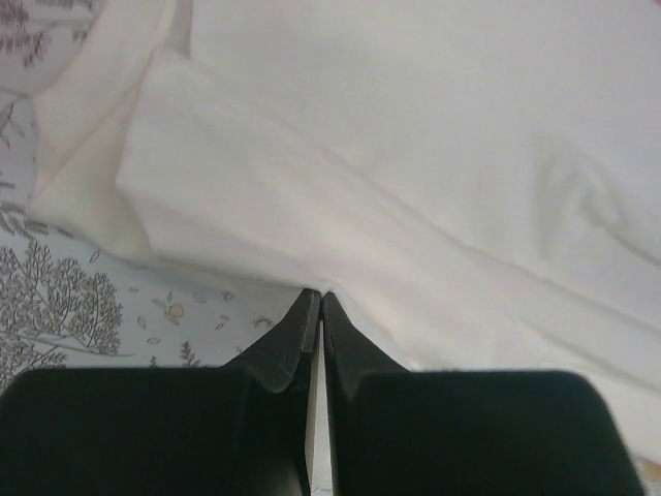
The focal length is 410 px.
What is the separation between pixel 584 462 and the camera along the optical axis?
3.0 cm

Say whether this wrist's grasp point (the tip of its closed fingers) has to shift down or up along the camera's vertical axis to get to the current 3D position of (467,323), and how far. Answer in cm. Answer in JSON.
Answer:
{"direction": "down", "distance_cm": 2.4}

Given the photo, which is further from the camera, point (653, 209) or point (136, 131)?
point (653, 209)

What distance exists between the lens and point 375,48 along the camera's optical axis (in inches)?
8.01

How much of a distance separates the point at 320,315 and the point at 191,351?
132 millimetres

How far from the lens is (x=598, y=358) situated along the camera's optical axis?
253 millimetres

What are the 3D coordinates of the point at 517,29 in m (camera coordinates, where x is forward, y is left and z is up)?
(0.212, -0.104, 0.118)

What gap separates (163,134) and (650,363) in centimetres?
32.0

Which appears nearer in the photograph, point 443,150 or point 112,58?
point 112,58

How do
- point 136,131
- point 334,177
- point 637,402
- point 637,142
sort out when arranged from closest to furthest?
point 136,131
point 334,177
point 637,142
point 637,402

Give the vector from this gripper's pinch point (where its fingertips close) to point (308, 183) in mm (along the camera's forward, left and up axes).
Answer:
(53, 6, 52)

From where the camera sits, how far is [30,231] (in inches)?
7.86

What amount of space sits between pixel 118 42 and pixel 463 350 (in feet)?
0.785

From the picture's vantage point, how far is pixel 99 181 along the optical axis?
192mm

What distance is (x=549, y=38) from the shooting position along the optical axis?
215mm

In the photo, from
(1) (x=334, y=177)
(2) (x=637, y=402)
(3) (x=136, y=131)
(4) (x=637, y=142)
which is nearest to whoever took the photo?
(3) (x=136, y=131)

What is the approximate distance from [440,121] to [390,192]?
1.82 inches

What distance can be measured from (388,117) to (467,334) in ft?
0.424

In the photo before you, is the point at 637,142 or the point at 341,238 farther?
the point at 637,142

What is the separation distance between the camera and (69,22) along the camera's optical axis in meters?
0.183

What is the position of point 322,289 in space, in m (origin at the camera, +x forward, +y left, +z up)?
(0.203, 0.000, -0.019)

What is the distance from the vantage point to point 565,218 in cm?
23.7

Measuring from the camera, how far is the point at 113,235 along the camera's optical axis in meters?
0.199

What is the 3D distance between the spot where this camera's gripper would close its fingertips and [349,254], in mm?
63

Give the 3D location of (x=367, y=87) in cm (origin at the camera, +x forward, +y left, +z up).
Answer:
(20.6, -2.3, 8.4)

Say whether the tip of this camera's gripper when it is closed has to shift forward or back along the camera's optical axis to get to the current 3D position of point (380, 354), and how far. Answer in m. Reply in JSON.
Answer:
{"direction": "back", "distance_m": 0.061}

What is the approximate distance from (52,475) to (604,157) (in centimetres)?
28.4
